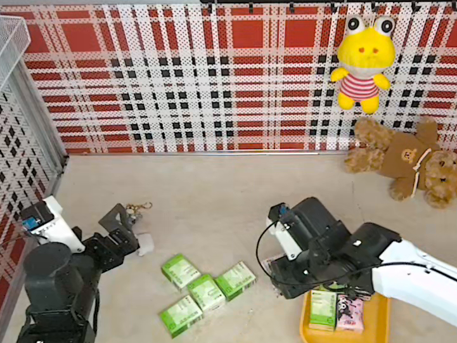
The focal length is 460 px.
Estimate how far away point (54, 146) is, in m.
1.217
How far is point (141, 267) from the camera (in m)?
1.028
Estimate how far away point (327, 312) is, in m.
0.923
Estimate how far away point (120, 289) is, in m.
0.990
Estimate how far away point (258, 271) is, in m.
1.014
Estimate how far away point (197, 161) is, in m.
1.266
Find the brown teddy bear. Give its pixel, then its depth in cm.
(415, 163), 111.3 cm
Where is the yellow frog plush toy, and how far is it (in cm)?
(360, 79), 100.3 cm
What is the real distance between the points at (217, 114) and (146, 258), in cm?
41.3
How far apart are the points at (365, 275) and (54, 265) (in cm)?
37.9
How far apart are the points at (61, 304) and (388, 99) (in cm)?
91.1
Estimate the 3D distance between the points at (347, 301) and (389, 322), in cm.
9.4
